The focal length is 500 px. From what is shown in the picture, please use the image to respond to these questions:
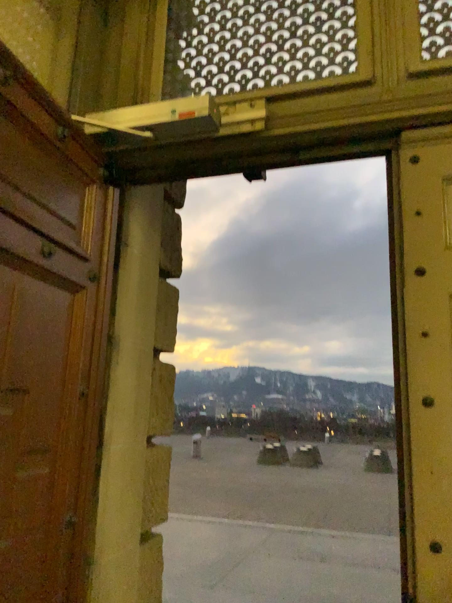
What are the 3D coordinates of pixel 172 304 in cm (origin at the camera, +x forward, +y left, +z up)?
(328, 35, -6)

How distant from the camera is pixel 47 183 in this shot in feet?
6.40

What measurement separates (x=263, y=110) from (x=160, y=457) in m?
2.03

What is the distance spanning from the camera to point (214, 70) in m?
2.63

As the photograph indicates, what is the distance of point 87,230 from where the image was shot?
7.44 ft

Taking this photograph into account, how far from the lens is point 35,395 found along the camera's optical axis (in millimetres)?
1857

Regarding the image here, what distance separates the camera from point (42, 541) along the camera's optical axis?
1.89m

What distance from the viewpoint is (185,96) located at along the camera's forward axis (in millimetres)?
2639

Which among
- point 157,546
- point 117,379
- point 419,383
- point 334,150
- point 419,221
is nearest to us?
point 419,383

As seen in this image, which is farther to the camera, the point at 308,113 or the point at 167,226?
the point at 167,226

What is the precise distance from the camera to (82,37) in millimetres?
2748

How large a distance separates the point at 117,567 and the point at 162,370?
109 cm

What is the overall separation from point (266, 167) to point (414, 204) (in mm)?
742

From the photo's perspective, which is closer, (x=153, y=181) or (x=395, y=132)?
(x=395, y=132)

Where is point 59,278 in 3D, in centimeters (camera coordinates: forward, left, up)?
(201, 67, 7)

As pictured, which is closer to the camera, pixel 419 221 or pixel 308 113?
pixel 419 221

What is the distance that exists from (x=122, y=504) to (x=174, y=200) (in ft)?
6.03

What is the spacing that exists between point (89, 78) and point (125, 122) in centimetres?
55

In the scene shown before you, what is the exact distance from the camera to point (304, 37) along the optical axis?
8.21ft

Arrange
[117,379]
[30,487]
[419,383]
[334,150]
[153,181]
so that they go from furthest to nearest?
[153,181], [117,379], [334,150], [419,383], [30,487]

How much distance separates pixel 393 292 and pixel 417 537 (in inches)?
36.8

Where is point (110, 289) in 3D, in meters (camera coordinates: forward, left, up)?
(2.47, 0.56, 0.03)

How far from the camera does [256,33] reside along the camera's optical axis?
8.55 ft
